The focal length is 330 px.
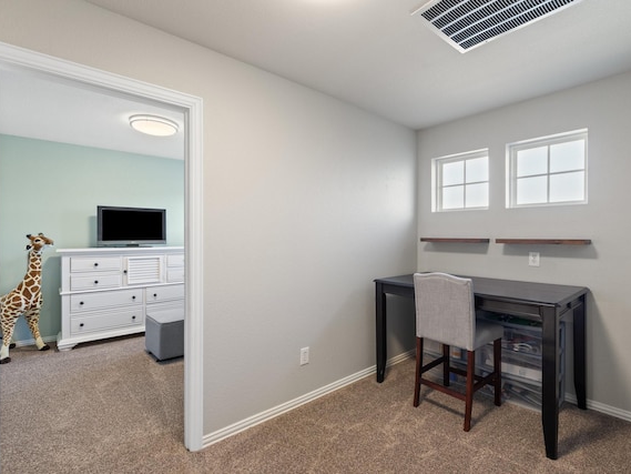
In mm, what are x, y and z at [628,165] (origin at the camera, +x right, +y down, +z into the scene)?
(2060, -467, 2139)

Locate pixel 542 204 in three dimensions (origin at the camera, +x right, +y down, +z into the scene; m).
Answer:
(1.77, -0.25, 2.54)

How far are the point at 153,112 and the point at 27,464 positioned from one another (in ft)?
8.69

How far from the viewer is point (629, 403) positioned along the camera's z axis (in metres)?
2.14

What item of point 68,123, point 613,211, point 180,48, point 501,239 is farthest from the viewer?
point 68,123

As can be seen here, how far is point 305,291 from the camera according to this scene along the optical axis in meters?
2.45

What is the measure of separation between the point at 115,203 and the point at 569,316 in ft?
16.5

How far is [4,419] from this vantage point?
89.1 inches

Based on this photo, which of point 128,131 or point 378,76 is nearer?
point 378,76

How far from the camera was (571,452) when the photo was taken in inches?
72.0

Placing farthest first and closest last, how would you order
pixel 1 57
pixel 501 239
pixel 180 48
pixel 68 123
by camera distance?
pixel 68 123
pixel 501 239
pixel 180 48
pixel 1 57

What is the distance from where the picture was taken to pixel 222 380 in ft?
6.67

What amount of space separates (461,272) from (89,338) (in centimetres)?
404

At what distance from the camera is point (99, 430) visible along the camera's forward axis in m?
2.13

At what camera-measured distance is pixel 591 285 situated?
228 cm

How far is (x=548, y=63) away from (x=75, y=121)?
399cm

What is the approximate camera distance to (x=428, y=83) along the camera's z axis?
7.66 feet

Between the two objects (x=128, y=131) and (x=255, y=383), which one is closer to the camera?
(x=255, y=383)

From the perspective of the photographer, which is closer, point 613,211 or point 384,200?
point 613,211

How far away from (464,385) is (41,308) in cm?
456

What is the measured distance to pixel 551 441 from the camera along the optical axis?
1.78m

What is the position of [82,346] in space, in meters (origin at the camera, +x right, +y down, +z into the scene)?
(-2.56, 1.21, 3.73)

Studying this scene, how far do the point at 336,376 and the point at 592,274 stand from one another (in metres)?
2.00
